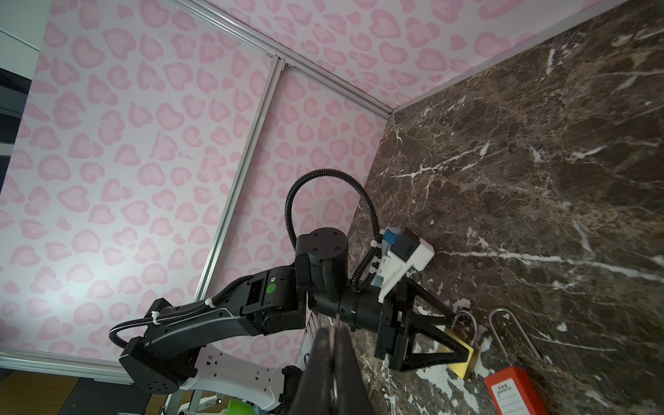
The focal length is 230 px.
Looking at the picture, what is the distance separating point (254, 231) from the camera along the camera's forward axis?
793mm

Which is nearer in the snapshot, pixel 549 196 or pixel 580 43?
pixel 549 196

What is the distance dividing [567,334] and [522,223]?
0.119 metres

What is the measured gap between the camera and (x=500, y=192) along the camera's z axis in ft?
1.100

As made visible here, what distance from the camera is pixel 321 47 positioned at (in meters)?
0.645

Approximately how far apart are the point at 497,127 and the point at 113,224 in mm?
979

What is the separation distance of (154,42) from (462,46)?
795mm

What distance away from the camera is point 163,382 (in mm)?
365

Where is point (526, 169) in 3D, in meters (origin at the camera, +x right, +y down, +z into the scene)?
(0.263, -0.049, 0.311)

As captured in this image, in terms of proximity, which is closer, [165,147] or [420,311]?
[420,311]

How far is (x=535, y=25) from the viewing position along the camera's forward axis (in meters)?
0.363

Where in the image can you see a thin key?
[338,319]

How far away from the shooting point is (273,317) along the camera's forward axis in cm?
31.3

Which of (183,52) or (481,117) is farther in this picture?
(183,52)

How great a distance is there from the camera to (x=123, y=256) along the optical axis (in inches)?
27.71

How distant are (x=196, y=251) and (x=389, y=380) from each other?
655 mm

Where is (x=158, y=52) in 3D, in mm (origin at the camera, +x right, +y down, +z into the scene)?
(-488, -416, 662)

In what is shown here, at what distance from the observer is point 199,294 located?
2.445ft
